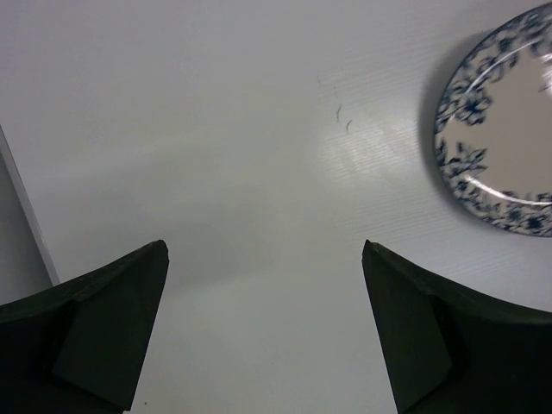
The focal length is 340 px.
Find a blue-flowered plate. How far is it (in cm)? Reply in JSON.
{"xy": [493, 120], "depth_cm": 35.0}
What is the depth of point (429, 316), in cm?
8.5
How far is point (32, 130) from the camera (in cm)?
35.3
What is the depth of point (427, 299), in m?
0.09
